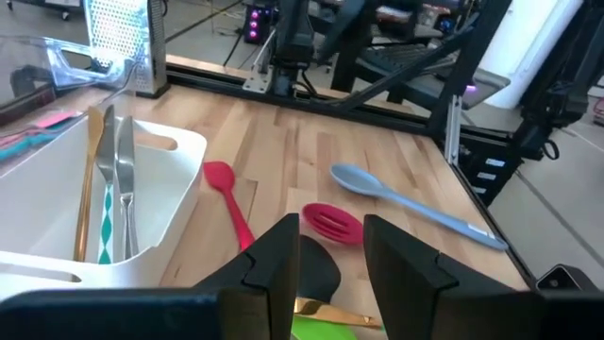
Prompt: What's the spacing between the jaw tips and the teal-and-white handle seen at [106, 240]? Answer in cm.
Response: 25.7 centimetres

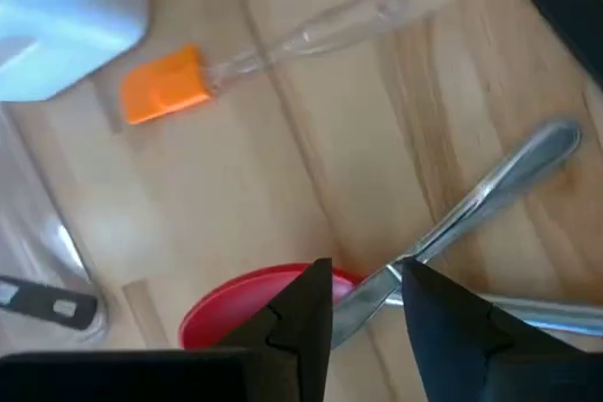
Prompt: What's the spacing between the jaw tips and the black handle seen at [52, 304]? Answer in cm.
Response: 26.0 centimetres

